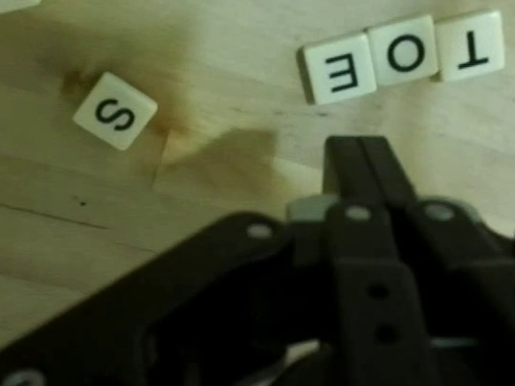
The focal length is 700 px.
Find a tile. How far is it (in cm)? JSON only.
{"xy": [117, 111], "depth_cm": 20.8}
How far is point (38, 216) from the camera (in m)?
0.23
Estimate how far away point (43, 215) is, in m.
0.23
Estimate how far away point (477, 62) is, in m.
0.20
